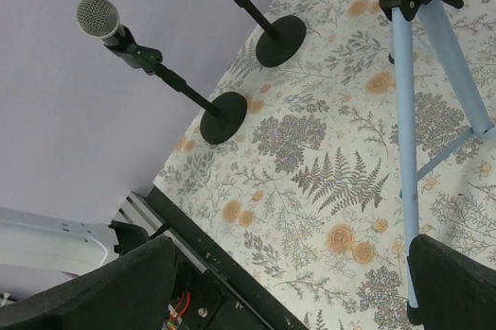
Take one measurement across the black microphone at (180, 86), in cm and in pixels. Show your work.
Real size ≈ 31.4 cm
Edges: (77, 13), (238, 128)
Size in pixels = √((238 - 77)² + (128 - 13)²) = 198 px
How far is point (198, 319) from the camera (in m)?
0.602
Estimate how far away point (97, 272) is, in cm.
10.4
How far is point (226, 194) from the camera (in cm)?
69.3
